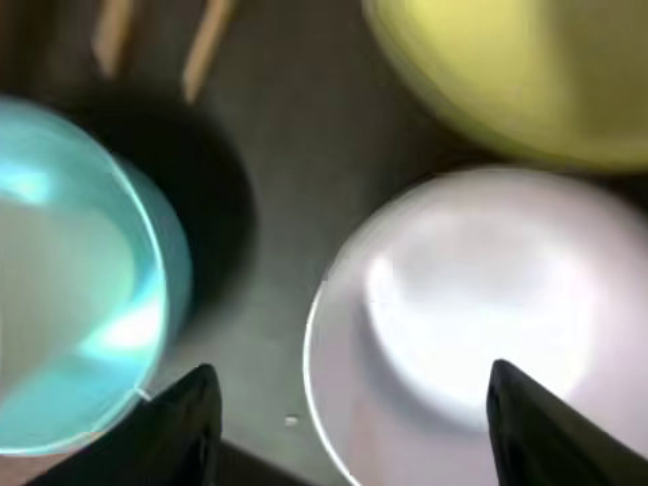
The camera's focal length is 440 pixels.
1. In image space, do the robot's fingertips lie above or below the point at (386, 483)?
Above.
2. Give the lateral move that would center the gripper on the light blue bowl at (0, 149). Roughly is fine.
123 millimetres to the left.
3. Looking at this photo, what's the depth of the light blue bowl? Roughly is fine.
154 millimetres.
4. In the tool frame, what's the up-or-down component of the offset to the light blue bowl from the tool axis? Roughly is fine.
37 millimetres up.
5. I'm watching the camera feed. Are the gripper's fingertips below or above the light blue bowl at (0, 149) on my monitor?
Below.
